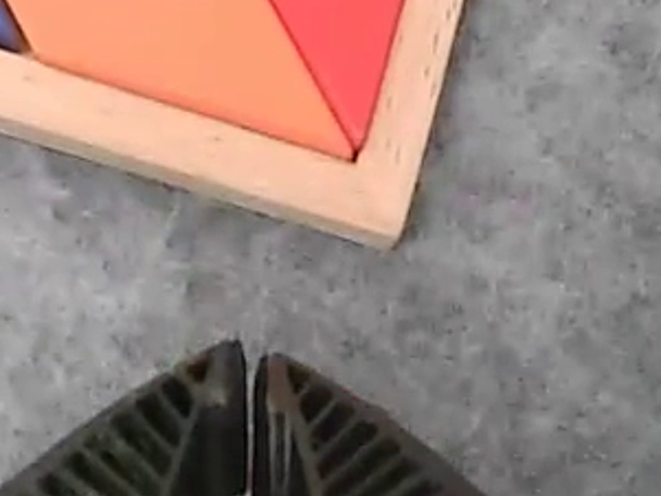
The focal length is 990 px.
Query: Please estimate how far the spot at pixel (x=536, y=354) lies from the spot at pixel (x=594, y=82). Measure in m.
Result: Straight line: 0.048 metres.
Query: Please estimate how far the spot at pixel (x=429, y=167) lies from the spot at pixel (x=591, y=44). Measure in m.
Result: Straight line: 0.037 metres.
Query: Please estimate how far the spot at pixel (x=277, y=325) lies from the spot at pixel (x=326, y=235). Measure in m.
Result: Straight line: 0.016 metres.
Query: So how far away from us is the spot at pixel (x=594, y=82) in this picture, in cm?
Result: Approximately 17.1 centimetres.
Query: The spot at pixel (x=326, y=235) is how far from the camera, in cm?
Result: That's 15.8 centimetres.
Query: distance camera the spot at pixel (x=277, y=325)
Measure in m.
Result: Close to 0.154 metres.
